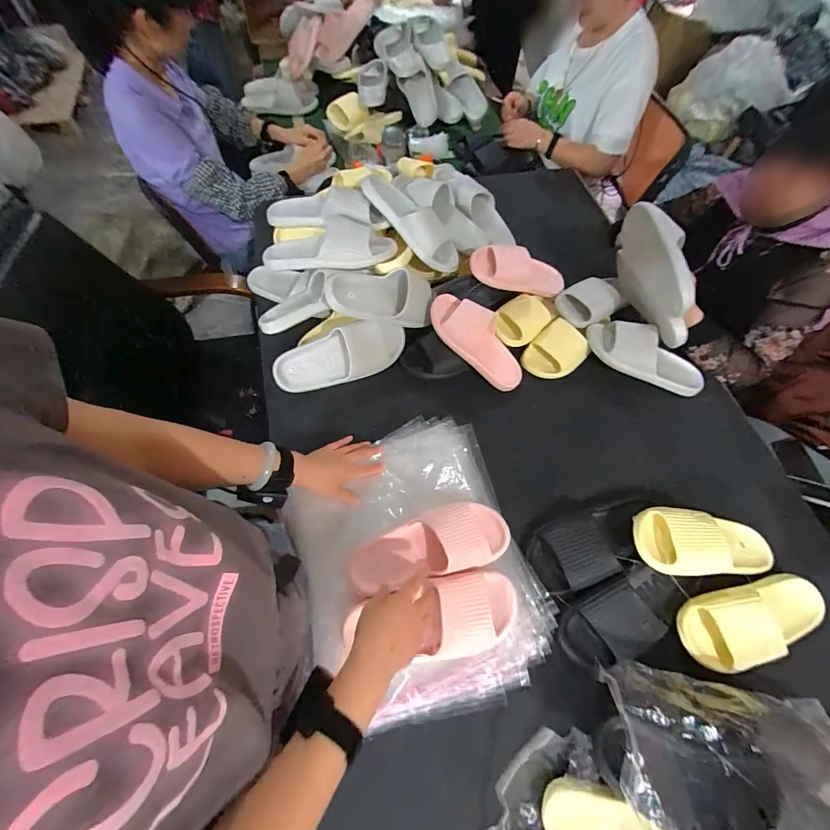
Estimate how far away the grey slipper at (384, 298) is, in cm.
72.8
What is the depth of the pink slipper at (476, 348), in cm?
75.3
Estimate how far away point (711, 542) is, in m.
0.581
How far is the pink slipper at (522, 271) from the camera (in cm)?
81.0
